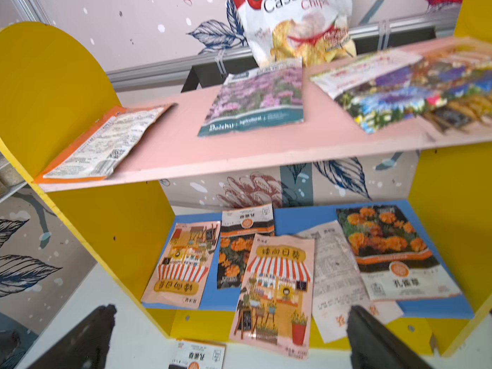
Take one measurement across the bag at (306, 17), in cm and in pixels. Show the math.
Physical size ≈ 16.0 cm
Opposite edges: (240, 18), (348, 17)
Size in the image = √((348 - 240)² + (18 - 17)²) = 108 px
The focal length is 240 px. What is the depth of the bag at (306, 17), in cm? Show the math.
Distance from the camera = focal length × physical size / size in the image = 240 × 16.0 / 108 = 35.6 cm
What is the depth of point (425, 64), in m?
0.240
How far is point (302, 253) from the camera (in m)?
0.410
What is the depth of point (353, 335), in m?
0.084
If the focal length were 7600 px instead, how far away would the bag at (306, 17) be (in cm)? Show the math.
Distance from the camera = focal length × physical size / size in the image = 7600 × 16.0 / 108 = 1125.9 cm
